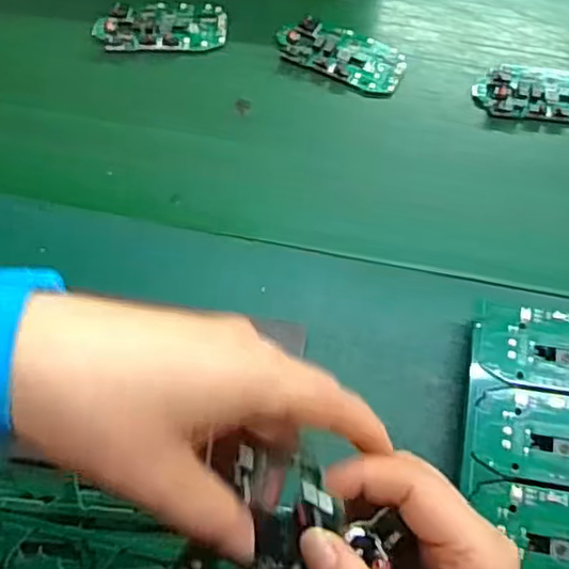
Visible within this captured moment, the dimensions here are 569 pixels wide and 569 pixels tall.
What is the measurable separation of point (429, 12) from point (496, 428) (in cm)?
33.8

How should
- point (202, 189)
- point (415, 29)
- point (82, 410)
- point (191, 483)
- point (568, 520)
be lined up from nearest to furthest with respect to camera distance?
point (82, 410) → point (191, 483) → point (568, 520) → point (202, 189) → point (415, 29)

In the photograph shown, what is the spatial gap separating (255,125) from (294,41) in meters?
0.075

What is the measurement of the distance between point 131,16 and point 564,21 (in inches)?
13.59

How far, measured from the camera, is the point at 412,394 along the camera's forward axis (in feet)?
1.339

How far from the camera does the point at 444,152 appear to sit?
0.489 meters

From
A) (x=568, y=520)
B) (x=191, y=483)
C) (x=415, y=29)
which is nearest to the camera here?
(x=191, y=483)

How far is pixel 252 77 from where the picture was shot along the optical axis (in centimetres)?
50.3

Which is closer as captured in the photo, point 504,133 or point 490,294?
point 490,294

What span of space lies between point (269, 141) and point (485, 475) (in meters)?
0.263

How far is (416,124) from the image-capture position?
489 millimetres

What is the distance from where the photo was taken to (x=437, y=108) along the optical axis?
1.626 feet

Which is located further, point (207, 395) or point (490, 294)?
point (490, 294)

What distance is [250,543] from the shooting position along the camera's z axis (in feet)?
0.849

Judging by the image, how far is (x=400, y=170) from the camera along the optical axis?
1.589ft

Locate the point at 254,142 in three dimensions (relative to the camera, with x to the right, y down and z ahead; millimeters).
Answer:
(-21, -102, 488)

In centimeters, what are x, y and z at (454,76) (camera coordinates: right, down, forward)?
(12.9, -15.8, 50.6)

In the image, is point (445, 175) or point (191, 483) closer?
point (191, 483)

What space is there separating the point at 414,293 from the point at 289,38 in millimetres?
221

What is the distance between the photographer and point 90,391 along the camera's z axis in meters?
0.210

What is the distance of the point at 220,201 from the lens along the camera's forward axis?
47.1 centimetres

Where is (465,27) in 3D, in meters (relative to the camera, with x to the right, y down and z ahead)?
(0.145, -0.205, 0.527)

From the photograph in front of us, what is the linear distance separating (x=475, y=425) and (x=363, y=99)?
0.817 feet
